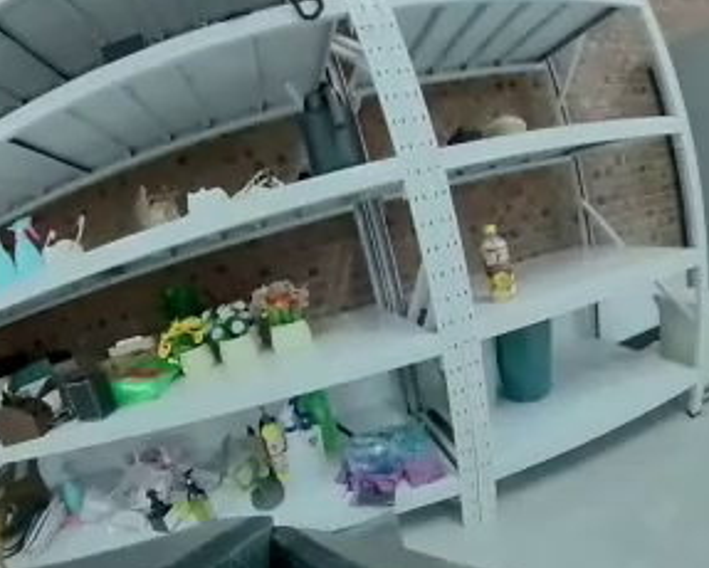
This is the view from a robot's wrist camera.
depth of the point at (208, 514)
Give it in centimetres. Digits only.
Answer:
90.5
Taking the point at (122, 240) as the reference, how far behind it is the point at (193, 159) in depth, in centimetres? Digits only.
Answer:
61.7
Estimate the distance that separates the point at (354, 416) and the point at (510, 30). Give it in centimetres. Digits only.
Answer:
153.4
What's the z-distance of the point at (354, 416) from the camera, in centimetres? Digits only.
Answer:
146.7
Which is further into the scene, the point at (542, 225) or the point at (618, 440)?
Answer:
point at (542, 225)
Compute the depth of the point at (510, 30) in camera coordinates. Give it in centimetres. Digits only.
Answer:
118.1
